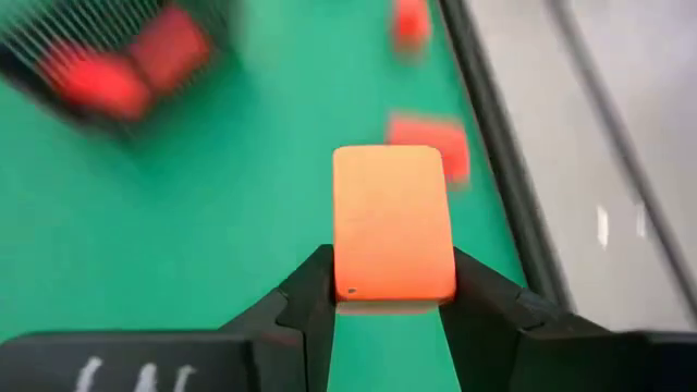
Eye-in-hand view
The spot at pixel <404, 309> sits 9.9 cm from the camera.
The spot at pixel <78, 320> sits 22.3 cm from the camera.
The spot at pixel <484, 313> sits 7.0 cm from the camera.
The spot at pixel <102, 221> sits 24.5 cm from the camera.
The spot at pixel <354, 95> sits 30.7 cm from the camera.
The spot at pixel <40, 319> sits 22.0 cm from the camera.
